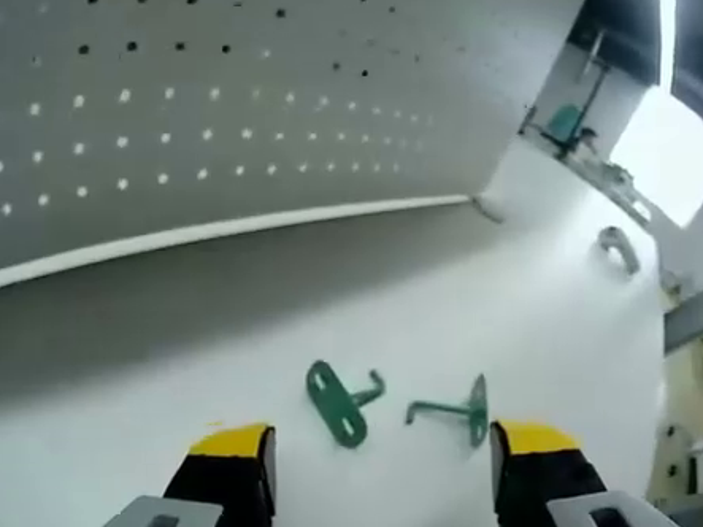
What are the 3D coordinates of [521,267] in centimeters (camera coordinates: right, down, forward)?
(19.2, 0.4, 34.9)

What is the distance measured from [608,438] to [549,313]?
0.143m

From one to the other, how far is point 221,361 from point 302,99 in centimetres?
16.3

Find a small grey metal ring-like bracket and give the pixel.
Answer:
(621, 245)

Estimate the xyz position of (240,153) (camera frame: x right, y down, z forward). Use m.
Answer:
(-0.071, -0.070, 0.199)

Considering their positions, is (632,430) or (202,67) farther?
(632,430)

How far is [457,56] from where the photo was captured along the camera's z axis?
24.2 cm

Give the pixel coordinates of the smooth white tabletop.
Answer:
(57, 403)

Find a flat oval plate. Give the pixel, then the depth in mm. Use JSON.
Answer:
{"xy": [340, 402], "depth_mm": 146}

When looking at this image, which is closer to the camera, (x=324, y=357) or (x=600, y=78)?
(x=324, y=357)

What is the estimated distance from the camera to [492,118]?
0.342m

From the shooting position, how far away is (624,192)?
8.536 ft

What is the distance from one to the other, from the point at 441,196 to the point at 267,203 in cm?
23.2

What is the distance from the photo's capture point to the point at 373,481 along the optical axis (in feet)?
0.437

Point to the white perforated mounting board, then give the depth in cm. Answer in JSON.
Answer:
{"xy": [184, 54], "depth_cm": 13.3}

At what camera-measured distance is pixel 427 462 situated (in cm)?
14.7

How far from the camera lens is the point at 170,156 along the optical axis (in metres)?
0.169

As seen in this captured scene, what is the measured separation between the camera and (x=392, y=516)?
0.120m

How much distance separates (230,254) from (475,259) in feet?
0.758

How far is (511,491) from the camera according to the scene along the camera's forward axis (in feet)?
0.207

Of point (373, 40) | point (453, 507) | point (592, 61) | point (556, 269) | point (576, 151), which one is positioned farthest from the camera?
point (576, 151)
